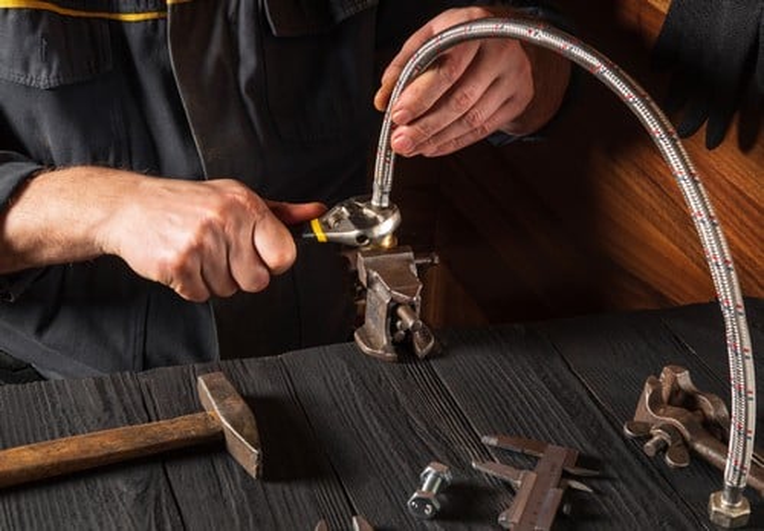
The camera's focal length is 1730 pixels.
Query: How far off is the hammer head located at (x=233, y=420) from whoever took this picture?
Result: 121 centimetres
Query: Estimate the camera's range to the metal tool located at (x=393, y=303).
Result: 130 centimetres
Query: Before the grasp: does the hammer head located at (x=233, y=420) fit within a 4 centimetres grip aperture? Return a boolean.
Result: True
